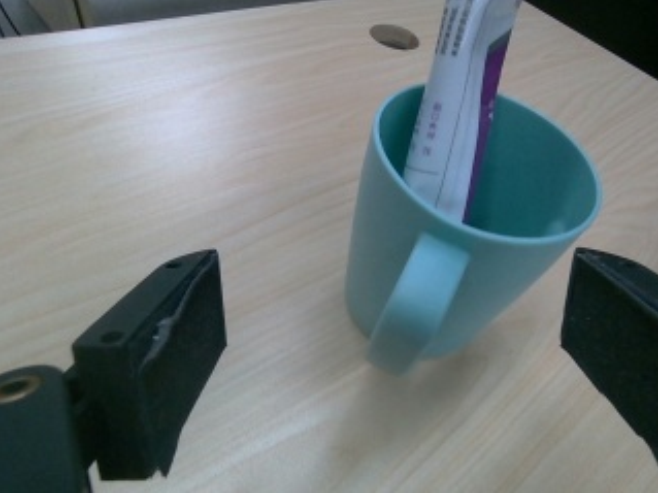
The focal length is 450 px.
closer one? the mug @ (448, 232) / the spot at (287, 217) mug @ (448, 232)
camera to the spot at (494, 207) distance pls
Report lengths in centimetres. 21.5
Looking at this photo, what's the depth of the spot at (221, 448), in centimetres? 17.8
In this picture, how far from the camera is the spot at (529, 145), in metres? 0.189
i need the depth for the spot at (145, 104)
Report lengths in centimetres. 30.1
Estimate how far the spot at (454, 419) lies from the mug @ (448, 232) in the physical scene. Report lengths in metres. 0.107
